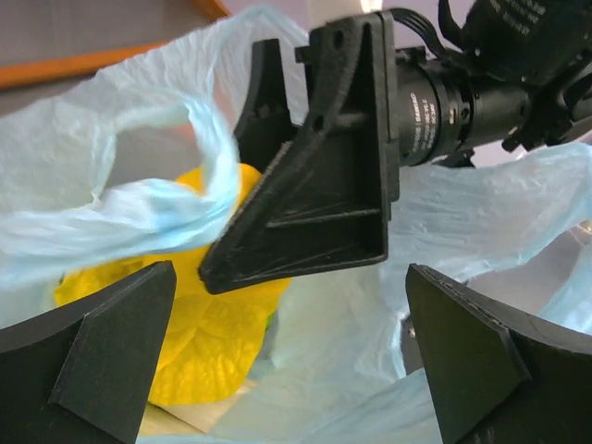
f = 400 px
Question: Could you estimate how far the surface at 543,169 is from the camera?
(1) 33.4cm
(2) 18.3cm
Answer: 2

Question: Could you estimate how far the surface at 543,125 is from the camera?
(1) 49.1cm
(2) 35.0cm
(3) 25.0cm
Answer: 3

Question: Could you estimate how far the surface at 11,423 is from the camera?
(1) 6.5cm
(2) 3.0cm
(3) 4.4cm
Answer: 1

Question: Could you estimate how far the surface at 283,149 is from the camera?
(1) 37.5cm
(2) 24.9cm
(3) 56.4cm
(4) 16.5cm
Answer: 4

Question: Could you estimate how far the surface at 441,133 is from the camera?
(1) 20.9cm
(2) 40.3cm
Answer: 1

